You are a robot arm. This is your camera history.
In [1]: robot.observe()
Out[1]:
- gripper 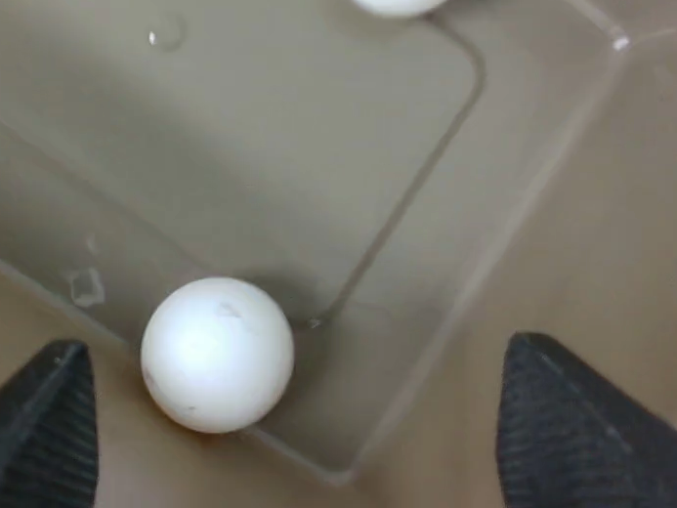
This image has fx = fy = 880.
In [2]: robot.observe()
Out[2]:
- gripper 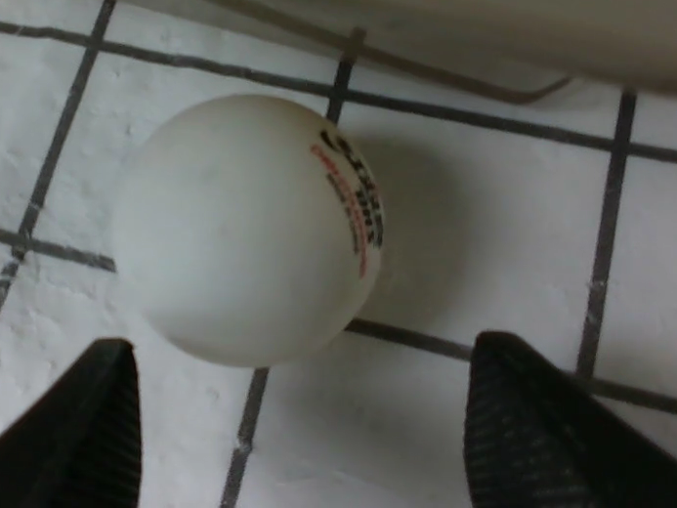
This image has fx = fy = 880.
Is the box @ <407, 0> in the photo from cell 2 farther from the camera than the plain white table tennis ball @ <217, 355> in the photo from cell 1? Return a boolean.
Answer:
False
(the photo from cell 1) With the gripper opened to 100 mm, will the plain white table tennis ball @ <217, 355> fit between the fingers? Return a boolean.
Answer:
True
